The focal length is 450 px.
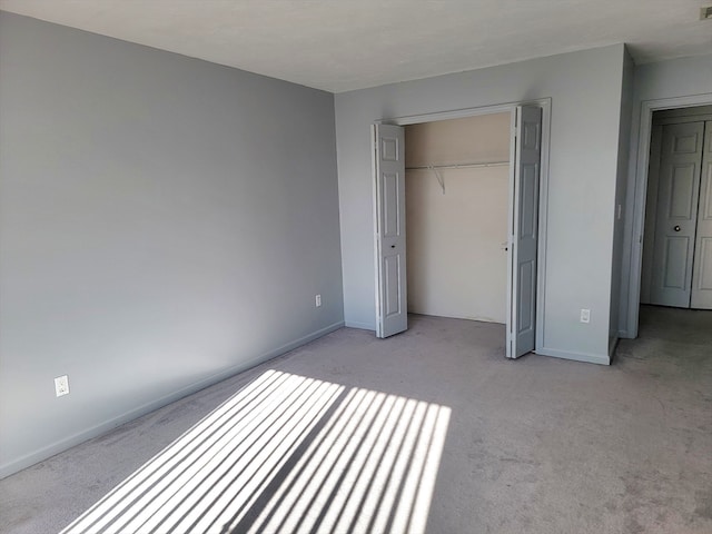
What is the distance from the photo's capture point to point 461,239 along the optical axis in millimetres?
5121

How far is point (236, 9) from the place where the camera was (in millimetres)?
2426

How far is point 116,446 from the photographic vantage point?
274cm

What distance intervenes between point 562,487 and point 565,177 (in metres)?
2.47

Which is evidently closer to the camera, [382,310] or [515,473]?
[515,473]

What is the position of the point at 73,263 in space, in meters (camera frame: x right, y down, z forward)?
(-1.68, -0.02, 2.70)

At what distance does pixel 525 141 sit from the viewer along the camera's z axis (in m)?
3.67

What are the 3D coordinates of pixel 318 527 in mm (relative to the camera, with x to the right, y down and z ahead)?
(-166, 1162, 2016)

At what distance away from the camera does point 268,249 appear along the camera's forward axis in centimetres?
404

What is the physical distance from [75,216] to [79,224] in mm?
51

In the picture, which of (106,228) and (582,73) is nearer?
(106,228)

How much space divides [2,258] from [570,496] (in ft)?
10.3

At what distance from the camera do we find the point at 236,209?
3711 mm

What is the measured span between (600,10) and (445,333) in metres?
3.07

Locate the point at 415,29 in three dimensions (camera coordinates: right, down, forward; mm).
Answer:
(377, -1504, 2865)

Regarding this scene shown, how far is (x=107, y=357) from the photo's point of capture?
2.89 metres

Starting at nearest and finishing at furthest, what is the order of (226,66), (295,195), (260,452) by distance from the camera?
(260,452)
(226,66)
(295,195)

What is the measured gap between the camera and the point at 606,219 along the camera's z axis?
3.61 meters

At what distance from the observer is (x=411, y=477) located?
7.73 ft

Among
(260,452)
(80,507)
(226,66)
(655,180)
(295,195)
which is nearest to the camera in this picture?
(80,507)

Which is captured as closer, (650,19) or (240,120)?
(650,19)

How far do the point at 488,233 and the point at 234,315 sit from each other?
284 cm

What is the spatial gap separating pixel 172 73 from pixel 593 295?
12.0 feet
